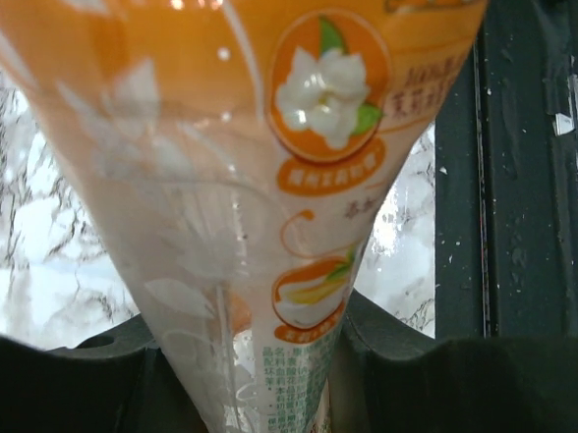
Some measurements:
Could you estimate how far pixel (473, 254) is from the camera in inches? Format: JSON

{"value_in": 9.7}

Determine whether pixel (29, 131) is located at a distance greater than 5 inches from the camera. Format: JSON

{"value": true}

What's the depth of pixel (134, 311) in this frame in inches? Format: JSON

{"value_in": 9.3}

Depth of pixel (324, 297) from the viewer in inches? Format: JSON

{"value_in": 2.5}

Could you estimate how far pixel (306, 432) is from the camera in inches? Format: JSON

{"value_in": 3.4}

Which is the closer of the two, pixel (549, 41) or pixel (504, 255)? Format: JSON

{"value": "pixel (504, 255)"}

